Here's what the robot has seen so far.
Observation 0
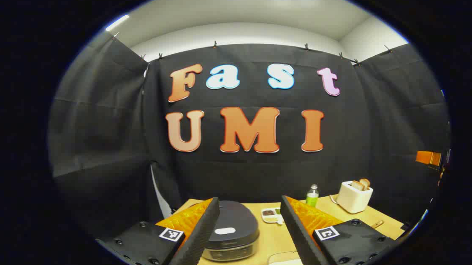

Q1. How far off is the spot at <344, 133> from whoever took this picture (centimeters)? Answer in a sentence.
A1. It's 71.4 cm away.

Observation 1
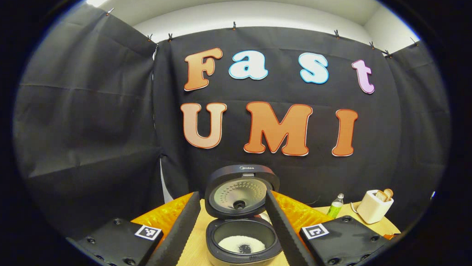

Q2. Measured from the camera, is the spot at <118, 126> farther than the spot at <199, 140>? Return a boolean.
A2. False

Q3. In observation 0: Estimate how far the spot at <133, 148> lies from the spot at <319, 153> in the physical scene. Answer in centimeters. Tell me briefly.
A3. Best guess: 130.0 cm.

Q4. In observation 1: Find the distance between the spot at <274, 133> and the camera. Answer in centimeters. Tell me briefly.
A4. About 76.4 cm from the camera.

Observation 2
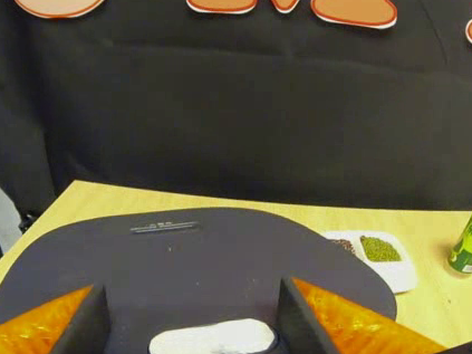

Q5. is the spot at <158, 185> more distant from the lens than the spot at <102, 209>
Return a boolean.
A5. True

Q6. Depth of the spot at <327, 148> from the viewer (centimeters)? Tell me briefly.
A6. Roughly 66.1 cm from the viewpoint.

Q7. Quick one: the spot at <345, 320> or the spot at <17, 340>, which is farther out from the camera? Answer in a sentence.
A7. That would be the spot at <345, 320>.

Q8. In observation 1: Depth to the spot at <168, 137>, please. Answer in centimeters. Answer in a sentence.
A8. That's 100.1 cm.

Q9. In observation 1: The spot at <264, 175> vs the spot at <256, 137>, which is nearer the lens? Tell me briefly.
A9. The spot at <264, 175>, by the look of it.

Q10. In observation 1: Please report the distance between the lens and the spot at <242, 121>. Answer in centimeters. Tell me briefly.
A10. 81.4 cm from the camera.

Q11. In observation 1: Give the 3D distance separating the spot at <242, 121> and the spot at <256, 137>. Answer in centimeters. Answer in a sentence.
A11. It's about 12.5 cm.

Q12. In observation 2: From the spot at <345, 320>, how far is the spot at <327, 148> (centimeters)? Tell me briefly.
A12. Somewhere around 57.1 cm.

